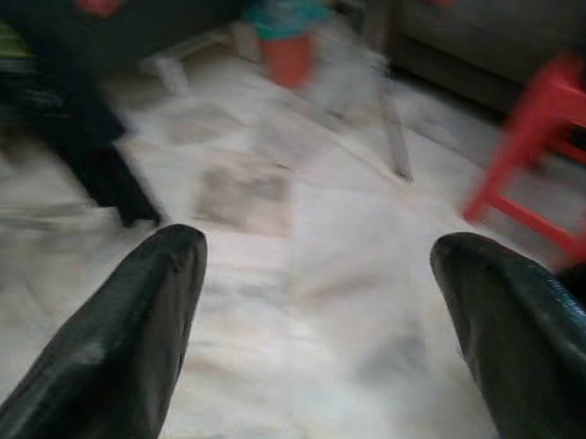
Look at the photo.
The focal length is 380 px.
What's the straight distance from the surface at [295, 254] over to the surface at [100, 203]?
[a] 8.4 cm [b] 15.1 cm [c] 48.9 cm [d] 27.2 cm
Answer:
[c] 48.9 cm
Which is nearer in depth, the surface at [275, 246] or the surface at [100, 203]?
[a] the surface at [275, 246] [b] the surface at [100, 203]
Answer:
[b] the surface at [100, 203]
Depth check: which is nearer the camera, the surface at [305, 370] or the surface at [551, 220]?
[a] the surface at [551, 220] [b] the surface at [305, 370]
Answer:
[b] the surface at [305, 370]
